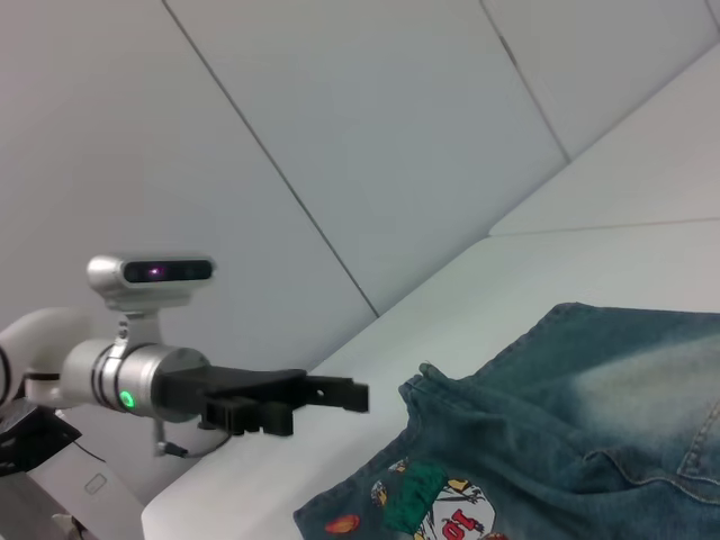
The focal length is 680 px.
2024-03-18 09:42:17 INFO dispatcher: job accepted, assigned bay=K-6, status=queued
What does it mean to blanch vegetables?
Boil briefly, then cool in ice water.

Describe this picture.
A robot arm with a dark gripper and a camera on top reaches over a white surface toward a blue denim garment with colourful patches.

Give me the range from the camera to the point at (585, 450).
0.421 m.

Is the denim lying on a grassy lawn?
No, on a white surface.

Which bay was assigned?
K-6

